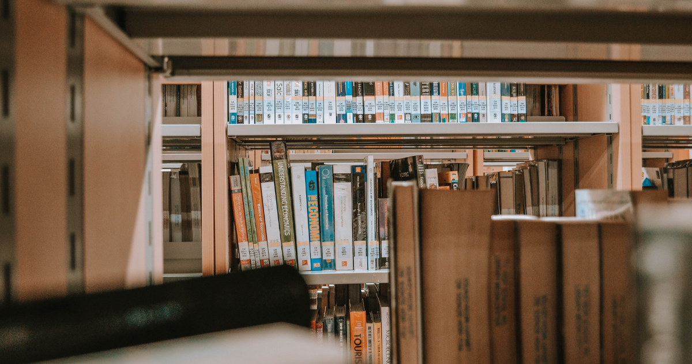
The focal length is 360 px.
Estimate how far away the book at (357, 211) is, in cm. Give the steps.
Edge pixels: (358, 165), (359, 270)
Actual size ≈ 35.9 cm
Apparent size = √((359 - 358)² + (270 - 165)²) = 105 px
Distance = focal length · actual size / apparent size = 360 · 35.9 / 105 = 123.1 cm
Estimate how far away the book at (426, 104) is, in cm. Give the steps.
Edge pixels: (425, 81), (426, 122)
Actual size ≈ 14.9 cm
Apparent size = √((426 - 425)² + (122 - 81)²) = 41 px
Distance = focal length · actual size / apparent size = 360 · 14.9 / 41 = 130.8 cm
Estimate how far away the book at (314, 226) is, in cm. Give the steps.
Edge pixels: (310, 170), (317, 270)
Actual size ≈ 33.5 cm
Apparent size = √((317 - 310)² + (270 - 170)²) = 100 px
Distance = focal length · actual size / apparent size = 360 · 33.5 / 100 = 120.6 cm
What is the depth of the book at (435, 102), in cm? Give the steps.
Edge pixels: (434, 81), (436, 122)
Actual size ≈ 15.1 cm
Apparent size = √((436 - 434)² + (122 - 81)²) = 41 px
Distance = focal length · actual size / apparent size = 360 · 15.1 / 41 = 132.6 cm
